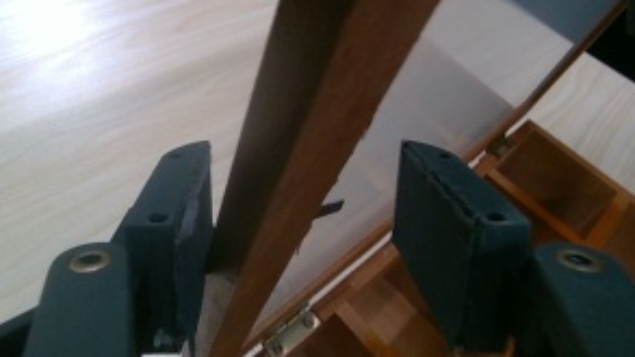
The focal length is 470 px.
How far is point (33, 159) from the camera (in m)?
0.26
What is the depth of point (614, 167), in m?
0.37
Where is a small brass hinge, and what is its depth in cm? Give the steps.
Pixel: (302, 323)
Edges: (269, 354), (313, 314)
Span in pixels = sqrt((313 - 269)**2 + (354 - 314)**2) = 59 px
True span ~ 2.2 cm
Depth = focal length * true span / span in pixels = 470 * 2.2 / 59 = 17.5 cm
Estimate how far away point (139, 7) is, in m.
0.37
